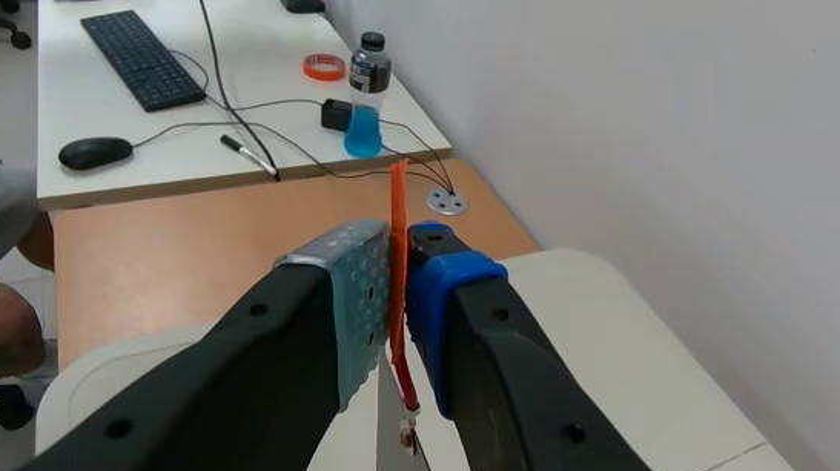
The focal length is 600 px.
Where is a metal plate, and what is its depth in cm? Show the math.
Position in the image: (444, 203)
Endpoints: (427, 197), (467, 205)
Size in pixels = √((467 − 427)² + (205 − 197)²) = 41 px
Real size ≈ 7.2 cm
Distance from the camera = focal length × real size ÷ size in pixels = 600 × 7.2 ÷ 41 = 105.4 cm
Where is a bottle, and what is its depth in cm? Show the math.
Position in the image: (370, 72)
Endpoints: (364, 157), (372, 33)
Size in pixels = √((372 − 364)² + (157 − 33)²) = 124 px
Real size ≈ 22.3 cm
Distance from the camera = focal length × real size ÷ size in pixels = 600 × 22.3 ÷ 124 = 107.9 cm
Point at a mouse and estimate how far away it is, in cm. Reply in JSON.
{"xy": [83, 155], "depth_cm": 92.0}
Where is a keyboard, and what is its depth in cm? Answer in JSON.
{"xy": [142, 60], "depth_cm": 117.2}
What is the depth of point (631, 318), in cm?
60.6
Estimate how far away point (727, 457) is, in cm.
50.1
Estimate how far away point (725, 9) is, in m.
0.629
